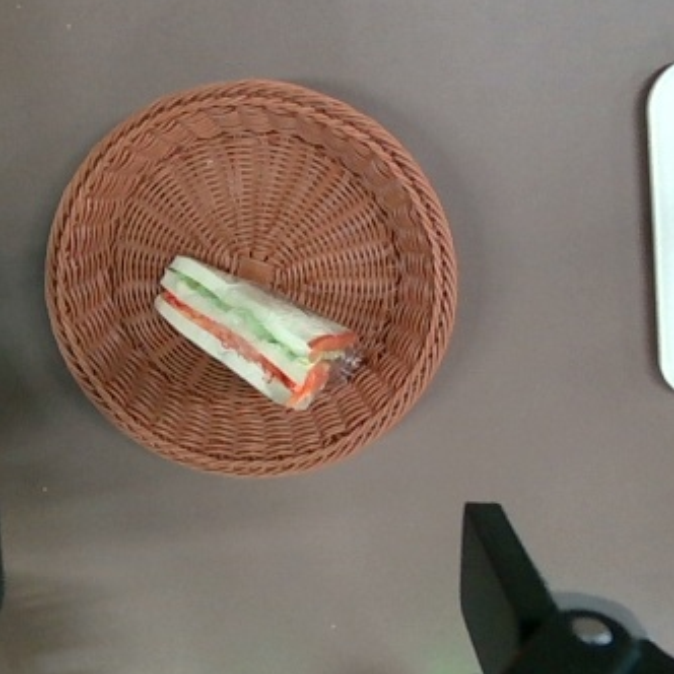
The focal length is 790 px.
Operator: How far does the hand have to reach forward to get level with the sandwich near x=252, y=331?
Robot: Around 0.357 m
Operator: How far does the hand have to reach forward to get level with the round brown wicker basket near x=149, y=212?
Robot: Around 0.433 m
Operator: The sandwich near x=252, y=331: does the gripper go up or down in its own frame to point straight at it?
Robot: Down
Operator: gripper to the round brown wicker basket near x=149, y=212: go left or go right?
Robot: Left
